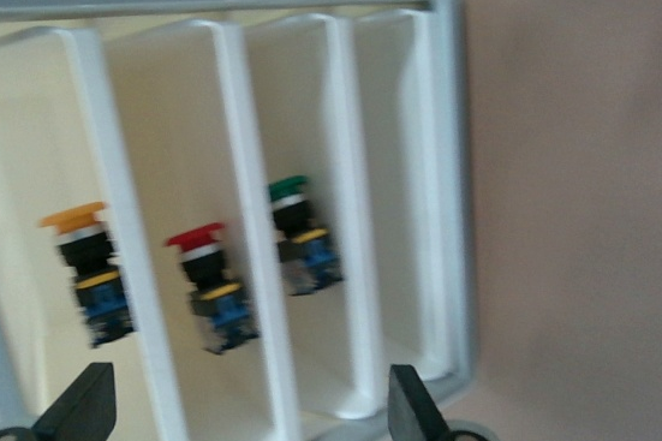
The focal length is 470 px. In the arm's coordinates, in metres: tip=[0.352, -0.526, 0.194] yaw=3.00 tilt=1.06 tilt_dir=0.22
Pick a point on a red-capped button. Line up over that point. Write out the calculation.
Red-capped button: at (212, 286)
Spot straight below the gripper: (572, 246)
Offset right in the picture: about -0.119 m
Offset up in the picture: about -0.030 m
Picture right, in the arm's axes = (cos(yaw), sin(yaw)) = (cos(3.00), sin(3.00)) = (-0.990, 0.141)
Picture up, in the arm's axes = (-sin(yaw), cos(yaw)) = (-0.141, -0.990)
Move = offset right * picture right + offset up * picture up = -0.119 * (-0.990, 0.141) + (-0.030) * (-0.141, -0.990) = (0.122, 0.013) m
New position = tip + move = (0.352, -0.526) + (0.122, 0.013) = (0.474, -0.513) m
Length of the move = sqrt(0.122^2 + 0.013^2) = 0.123 m
Lined up before moving (within 0.02 m)? 0.123 >= 0.02, so no
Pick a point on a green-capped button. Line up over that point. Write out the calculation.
Green-capped button: at (300, 239)
Spot straight below the gripper: (572, 246)
Offset right in the picture: about -0.112 m
Offset up in the picture: about -0.012 m
Picture right, in the arm's axes = (cos(yaw), sin(yaw)) = (cos(3.00), sin(3.00)) = (-0.990, 0.141)
Picture up, in the arm's axes = (-sin(yaw), cos(yaw)) = (-0.141, -0.990)
Move = offset right * picture right + offset up * picture up = -0.112 * (-0.990, 0.141) + (-0.012) * (-0.141, -0.990) = (0.113, -0.004) m
New position = tip + move = (0.352, -0.526) + (0.113, -0.004) = (0.465, -0.530) m
Length of the move = sqrt(0.113^2 + (-0.004)^2) = 0.113 m
Lined up before moving (within 0.02 m)? 0.113 >= 0.02, so no
